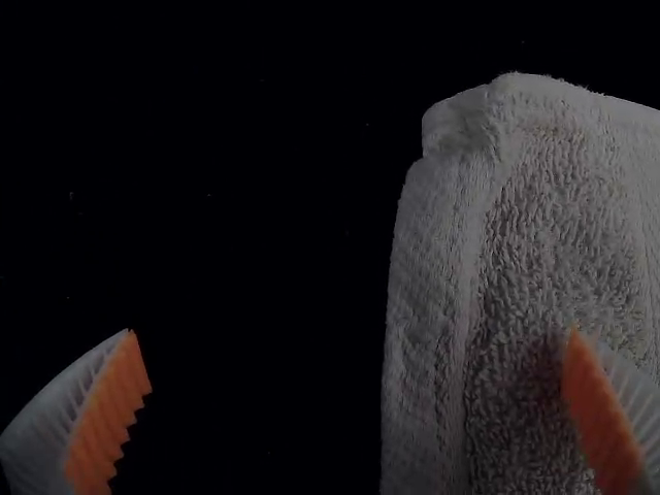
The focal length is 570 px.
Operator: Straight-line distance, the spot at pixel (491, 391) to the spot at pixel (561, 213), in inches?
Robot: 1.7
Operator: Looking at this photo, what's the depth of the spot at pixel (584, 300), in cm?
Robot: 11.7
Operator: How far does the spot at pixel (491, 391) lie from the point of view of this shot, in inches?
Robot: 4.4
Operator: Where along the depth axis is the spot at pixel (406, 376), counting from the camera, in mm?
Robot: 109
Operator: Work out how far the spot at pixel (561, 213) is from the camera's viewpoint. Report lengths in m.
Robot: 0.120
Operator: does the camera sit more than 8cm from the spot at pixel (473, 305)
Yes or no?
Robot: Yes
